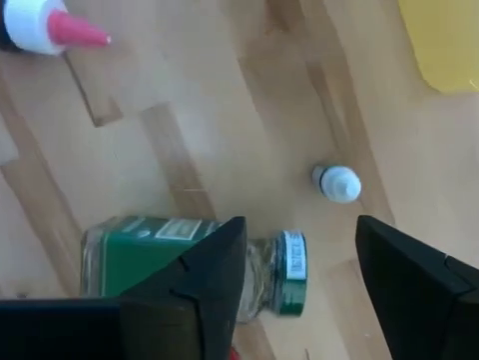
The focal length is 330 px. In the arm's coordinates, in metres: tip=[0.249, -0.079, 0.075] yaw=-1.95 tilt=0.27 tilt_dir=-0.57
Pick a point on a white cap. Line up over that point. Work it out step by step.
White cap: at (340, 183)
Going straight down, the gripper lands at: (287, 197)
Error right in the image: about 0.022 m
Error up in the image: about 0.013 m
Image right, in the arm's axes = (cos(yaw), sin(yaw)) = (cos(-1.95), sin(-1.95)) = (-0.370, -0.929)
Image up, in the arm's axes = (-sin(yaw), cos(yaw)) = (0.929, -0.370)
Move = error right * image right + error up * image up = 0.022 * (-0.370, -0.929) + 0.013 * (0.929, -0.370) = (0.004, -0.025) m
Goal = tip + move = (0.249, -0.079) + (0.004, -0.025) = (0.253, -0.104) m
Length of the move = sqrt(0.004^2 + (-0.025)^2) = 0.025 m
Already lined up (within 0.02 m)? 0.025 >= 0.02, so no
